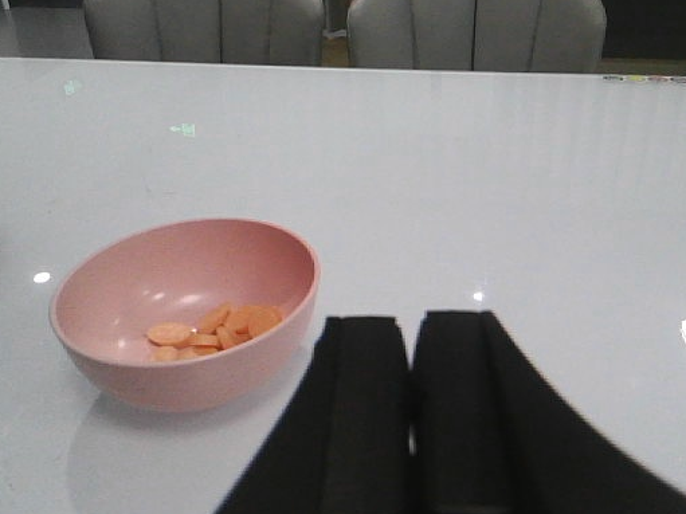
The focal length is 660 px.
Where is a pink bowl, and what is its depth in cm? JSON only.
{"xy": [167, 273], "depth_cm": 40.1}
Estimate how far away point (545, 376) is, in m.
0.368
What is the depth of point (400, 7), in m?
1.248
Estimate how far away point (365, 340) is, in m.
0.102
